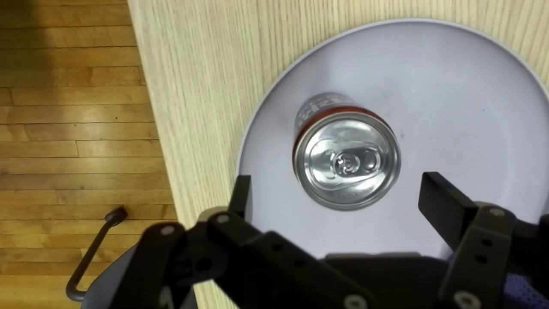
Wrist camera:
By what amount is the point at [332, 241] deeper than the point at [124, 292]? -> roughly 8.4 inches
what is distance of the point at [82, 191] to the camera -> roughly 44.1 inches
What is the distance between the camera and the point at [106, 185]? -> roughly 43.7 inches
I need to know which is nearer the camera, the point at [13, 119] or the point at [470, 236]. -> the point at [470, 236]
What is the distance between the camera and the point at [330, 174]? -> roughly 6.5 inches
